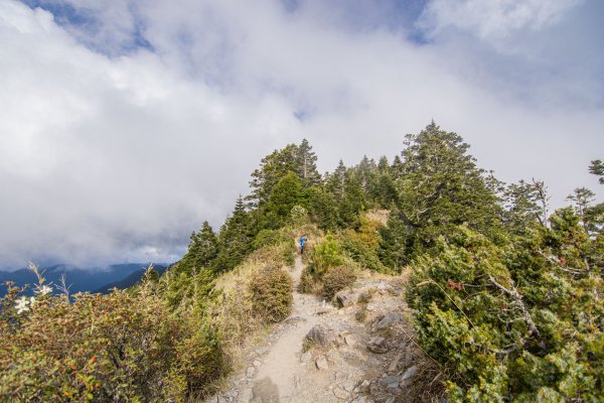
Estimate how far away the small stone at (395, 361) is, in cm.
559.4
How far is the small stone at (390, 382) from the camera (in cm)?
509.4
